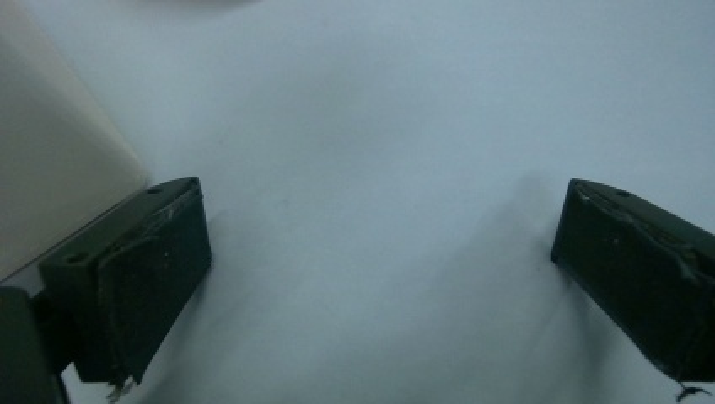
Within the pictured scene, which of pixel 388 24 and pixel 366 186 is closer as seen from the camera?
pixel 366 186

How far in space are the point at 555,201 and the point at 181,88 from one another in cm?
12.2

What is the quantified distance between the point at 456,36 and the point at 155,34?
107 millimetres

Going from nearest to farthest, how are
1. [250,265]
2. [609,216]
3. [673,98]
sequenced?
[609,216] → [250,265] → [673,98]

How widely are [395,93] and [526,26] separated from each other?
0.06m

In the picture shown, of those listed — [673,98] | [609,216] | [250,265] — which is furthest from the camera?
[673,98]

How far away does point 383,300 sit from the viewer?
0.309ft

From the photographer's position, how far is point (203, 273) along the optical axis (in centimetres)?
8.6

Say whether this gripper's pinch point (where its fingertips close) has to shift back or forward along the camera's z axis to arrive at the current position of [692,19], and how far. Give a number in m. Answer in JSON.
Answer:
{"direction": "forward", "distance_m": 0.029}

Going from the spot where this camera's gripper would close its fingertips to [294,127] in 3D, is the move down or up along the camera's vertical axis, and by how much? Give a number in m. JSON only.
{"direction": "up", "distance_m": 0.025}

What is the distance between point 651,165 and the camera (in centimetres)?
11.3

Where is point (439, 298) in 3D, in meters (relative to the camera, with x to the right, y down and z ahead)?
(0.021, 0.025, 0.095)

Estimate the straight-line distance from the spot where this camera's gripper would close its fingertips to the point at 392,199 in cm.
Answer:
0.7

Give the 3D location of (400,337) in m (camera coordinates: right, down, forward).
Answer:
(0.011, 0.034, 0.091)

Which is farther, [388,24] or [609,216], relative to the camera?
[388,24]

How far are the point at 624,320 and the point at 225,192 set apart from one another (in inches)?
3.93

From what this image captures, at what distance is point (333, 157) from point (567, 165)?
72mm

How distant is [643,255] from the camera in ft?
0.22

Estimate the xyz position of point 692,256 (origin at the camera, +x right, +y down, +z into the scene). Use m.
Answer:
(0.055, 0.009, 0.059)

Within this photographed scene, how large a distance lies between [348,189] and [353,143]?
15 mm

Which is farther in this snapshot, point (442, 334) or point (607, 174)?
point (607, 174)

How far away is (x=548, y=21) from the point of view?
0.14 meters

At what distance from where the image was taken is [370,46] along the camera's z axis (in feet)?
0.42

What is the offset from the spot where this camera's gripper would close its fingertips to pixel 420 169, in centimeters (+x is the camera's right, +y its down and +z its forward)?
(0.9, -1.2, -0.2)

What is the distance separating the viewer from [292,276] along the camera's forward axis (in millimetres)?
96

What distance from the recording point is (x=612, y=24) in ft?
0.45

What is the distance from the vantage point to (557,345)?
91 millimetres
